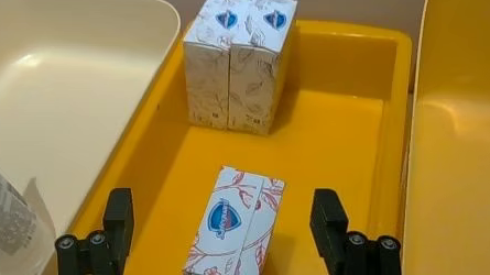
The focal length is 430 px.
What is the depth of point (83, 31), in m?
0.467
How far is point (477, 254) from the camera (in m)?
0.281
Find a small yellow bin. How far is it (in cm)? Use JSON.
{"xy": [338, 135], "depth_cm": 35.8}
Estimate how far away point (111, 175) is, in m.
0.284
